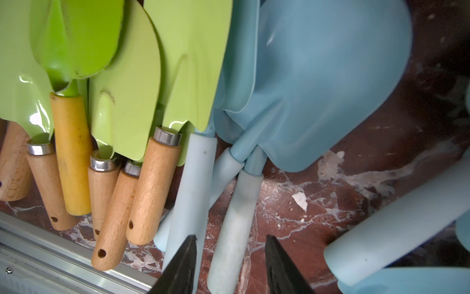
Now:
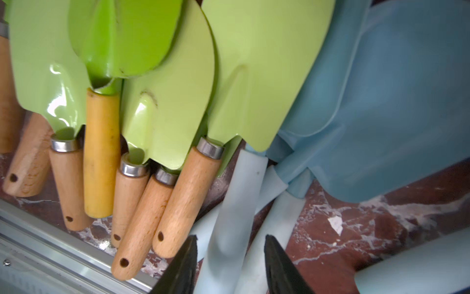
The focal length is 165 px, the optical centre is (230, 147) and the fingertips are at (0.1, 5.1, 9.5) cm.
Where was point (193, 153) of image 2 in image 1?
[151, 142]
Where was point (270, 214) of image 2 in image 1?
[234, 195]
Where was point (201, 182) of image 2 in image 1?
[160, 168]
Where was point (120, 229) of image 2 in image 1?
[99, 224]
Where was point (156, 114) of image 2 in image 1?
[114, 109]
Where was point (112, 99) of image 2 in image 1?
[75, 100]
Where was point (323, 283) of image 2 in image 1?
[298, 261]
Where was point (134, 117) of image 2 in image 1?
[98, 116]
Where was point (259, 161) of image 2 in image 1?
[206, 141]
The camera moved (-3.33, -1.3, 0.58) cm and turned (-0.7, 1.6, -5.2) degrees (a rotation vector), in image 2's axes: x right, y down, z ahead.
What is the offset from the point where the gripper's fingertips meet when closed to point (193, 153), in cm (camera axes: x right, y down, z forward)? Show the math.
Same point in image 1: (151, 142)
Lens distortion: small
With the camera's turn undone = (151, 142) rotated by (0.7, -1.6, 5.2) degrees = (146, 132)
Parallax in x = 146 - 193 = -47 px
Pixels from centre = 146 - 230 = -84 px
Depth = (focal length * move right - pixels from centre * move ahead) / parallax = (165 * (-3.33) - (-84) * 0.58) / (-47) = (-549.45 - (-48.72)) / (-47) = -500.73 / (-47) = 10.7 cm
Right of the camera = (x - centre x) * depth / focal length = (193 - 230) * 10.7 / 165 = -2.4 cm
Down from the camera = (y - centre y) * depth / focal length = (153 - 147) * 10.7 / 165 = 0.4 cm
Offset = (right, down, depth) - fingertips = (-2.4, 0.4, 10.7) - (0.1, 5.1, 9.5) = (-2.5, -4.7, 1.2) cm
Is that point where the fingertips would close? no
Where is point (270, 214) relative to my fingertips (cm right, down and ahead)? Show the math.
Same point in image 1: (234, 195)
Lens distortion: small
With the camera's turn undone = (234, 195) rotated by (0.7, -1.6, 5.2) degrees = (225, 193)
Parallax in x = 225 - 270 = -45 px
Pixels from centre = 225 - 230 = -5 px
Depth = (focal length * move right - pixels from centre * move ahead) / parallax = (165 * (-3.33) - (-5) * 0.58) / (-45) = (-549.45 - (-2.9)) / (-45) = -546.55 / (-45) = 12.1 cm
Right of the camera ≈ 3.0 cm
Down from the camera ≈ 4.6 cm
Offset = (right, down, depth) - fingertips = (3.0, 4.6, 12.1) - (0.1, 5.1, 9.5) = (2.9, -0.5, 2.6) cm
Is that point where the fingertips would close? no
